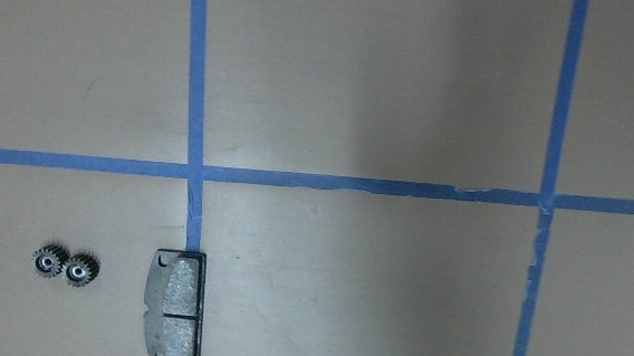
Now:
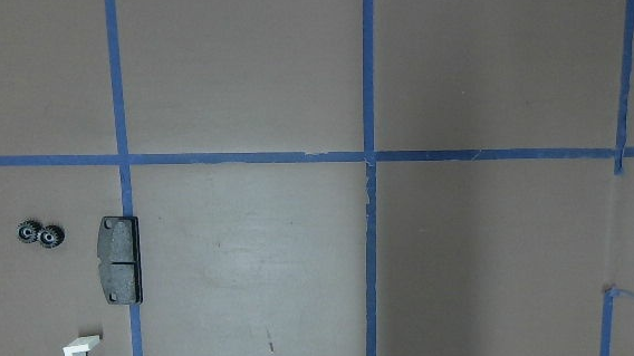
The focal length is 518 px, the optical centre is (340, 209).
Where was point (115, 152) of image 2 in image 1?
[184, 160]
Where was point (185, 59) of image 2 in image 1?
[301, 37]
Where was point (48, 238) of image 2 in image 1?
[77, 272]
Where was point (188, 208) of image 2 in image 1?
[278, 247]
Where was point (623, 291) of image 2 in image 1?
out of view
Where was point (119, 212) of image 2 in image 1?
[181, 245]
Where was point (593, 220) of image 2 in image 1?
out of view
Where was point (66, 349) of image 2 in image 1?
out of view
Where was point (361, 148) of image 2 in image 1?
[536, 189]
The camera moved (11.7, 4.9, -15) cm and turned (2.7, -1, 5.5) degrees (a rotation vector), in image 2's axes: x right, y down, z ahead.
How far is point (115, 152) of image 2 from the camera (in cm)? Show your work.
Match in image 1: (184, 160)
Lens distortion: small
With the camera's turn undone = (184, 160) rotated by (-2.7, 1, -5.5) degrees = (191, 199)
Shift in x = 191 − 115 = 76 px
Pixels from centre = 191 − 340 = -149 px
Depth = (focal length × move right − pixels from centre × move ahead) / shift = (518 × 11.7 − (-149) × (-15)) / 76 = (6060.6 − 2235) / 76 = 3825.6 / 76 = 50.3 cm
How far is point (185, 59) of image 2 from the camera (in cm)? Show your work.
Match in image 1: (301, 37)
Lens distortion: small
With the camera's turn undone = (301, 37) rotated by (-2.7, 1, -5.5) degrees = (296, 68)
Shift in x = 296 − 185 = 111 px
Pixels from centre = 296 − 340 = -44 px
Depth = (focal length × move right − pixels from centre × move ahead) / shift = (518 × 11.7 − (-44) × (-15)) / 111 = (6060.6 − 660) / 111 = 5400.6 / 111 = 48.7 cm
